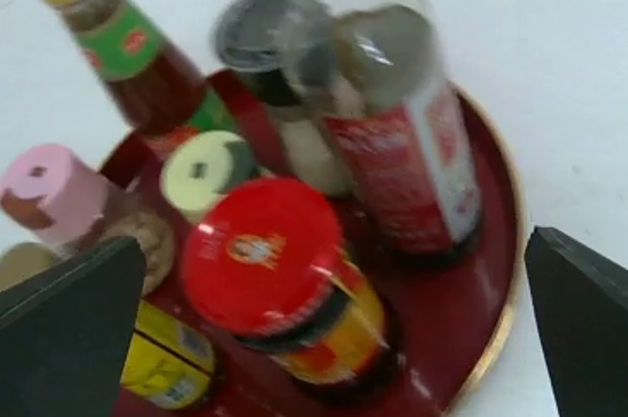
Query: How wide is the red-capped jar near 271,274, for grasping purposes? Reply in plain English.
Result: The red-capped jar near 271,274: about 52 mm.
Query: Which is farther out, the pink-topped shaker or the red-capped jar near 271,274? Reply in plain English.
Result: The pink-topped shaker is the more distant one.
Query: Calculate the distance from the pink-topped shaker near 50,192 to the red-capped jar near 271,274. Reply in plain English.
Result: Close to 163 mm.
